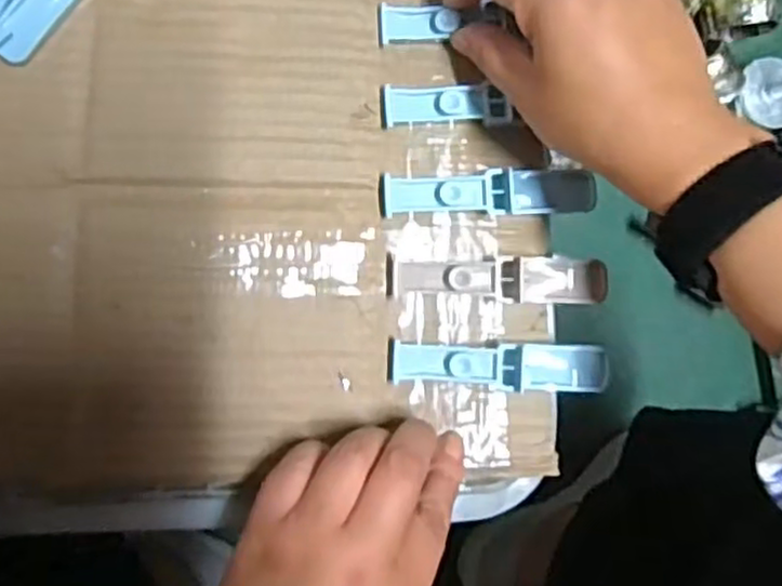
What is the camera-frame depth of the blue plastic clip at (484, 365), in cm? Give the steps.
Edges: (388, 364), (608, 371)
Actual size across the view ≈ 10.1 cm
Size in pixels = √((608 - 388)² + (371 - 364)²) = 220 px
Focal length ≈ 730 px
Distance from the camera = focal length × actual size / size in pixels = 730 × 10.1 / 220 = 33.5 cm
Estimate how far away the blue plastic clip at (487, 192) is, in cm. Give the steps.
Edges: (379, 192), (596, 192)
Actual size across the view ≈ 10.1 cm
Size in pixels = 596 - 379 = 217 px
Distance from the camera = focal length × actual size / size in pixels = 730 × 10.1 / 217 = 34.0 cm
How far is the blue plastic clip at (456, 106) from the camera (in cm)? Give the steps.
Edges: (380, 107), (507, 104)
Actual size across the view ≈ 6.0 cm
Size in pixels = √((507 - 380)² + (107 - 104)²) = 127 px
Distance from the camera = focal length × actual size / size in pixels = 730 × 6.0 / 127 = 34.5 cm
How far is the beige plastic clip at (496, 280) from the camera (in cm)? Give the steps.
Edges: (387, 280), (607, 280)
Actual size across the view ≈ 10.2 cm
Size in pixels = 607 - 387 = 220 px
Distance from the camera = focal length × actual size / size in pixels = 730 × 10.2 / 220 = 33.8 cm
